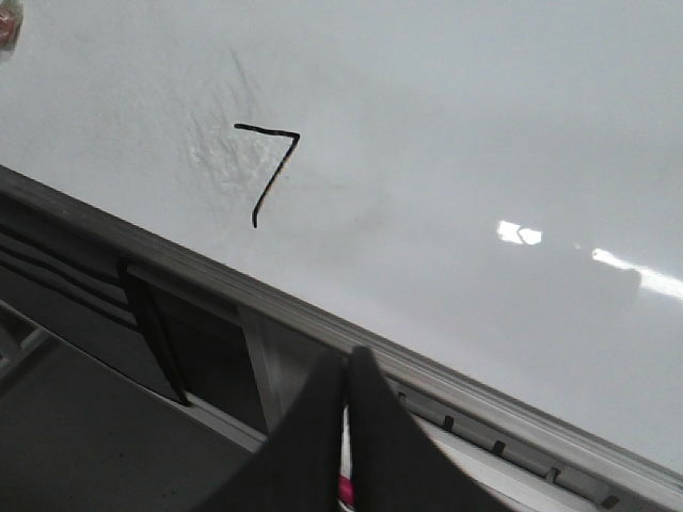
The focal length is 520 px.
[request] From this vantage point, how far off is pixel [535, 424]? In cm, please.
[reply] 27.2 cm.
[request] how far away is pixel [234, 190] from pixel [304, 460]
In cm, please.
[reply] 28.0 cm.
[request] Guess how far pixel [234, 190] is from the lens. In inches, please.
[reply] 13.2 in.
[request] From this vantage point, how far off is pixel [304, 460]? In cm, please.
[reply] 7.2 cm.
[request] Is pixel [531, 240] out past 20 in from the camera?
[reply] No.
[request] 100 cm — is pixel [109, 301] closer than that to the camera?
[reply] Yes.
